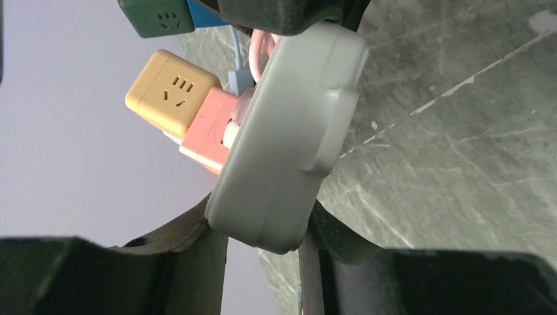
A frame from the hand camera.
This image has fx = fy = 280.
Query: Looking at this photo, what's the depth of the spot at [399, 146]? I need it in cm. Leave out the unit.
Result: 23.2
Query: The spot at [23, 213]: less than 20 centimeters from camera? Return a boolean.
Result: False
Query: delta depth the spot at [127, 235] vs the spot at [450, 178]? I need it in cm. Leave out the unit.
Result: 33.9
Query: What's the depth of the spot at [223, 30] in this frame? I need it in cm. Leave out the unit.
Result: 47.5
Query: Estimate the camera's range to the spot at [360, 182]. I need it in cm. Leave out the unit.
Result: 28.3
